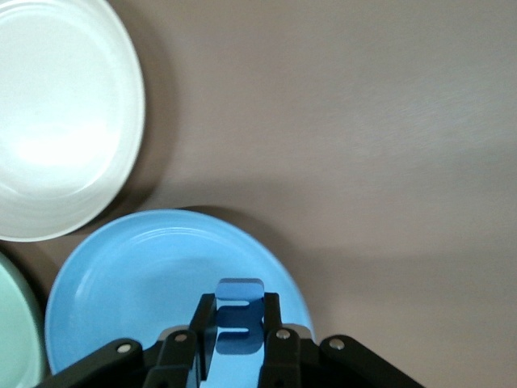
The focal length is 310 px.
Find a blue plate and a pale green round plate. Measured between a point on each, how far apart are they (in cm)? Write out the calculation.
Blue plate: pixel (135, 279), depth ≈ 24.3 cm
Pale green round plate: pixel (22, 353), depth ≈ 25.7 cm
Difference in the image plane ≈ 11.9 cm
Depth difference = 25.7 - 24.3 = 1.4 cm
Straight-line distance = √(difference in the image plane² + depth difference²) = √(11.9² + 1.4²) = 12.0 cm
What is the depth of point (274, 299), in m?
0.149
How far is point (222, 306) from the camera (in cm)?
14.6
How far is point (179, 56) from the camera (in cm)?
23.0
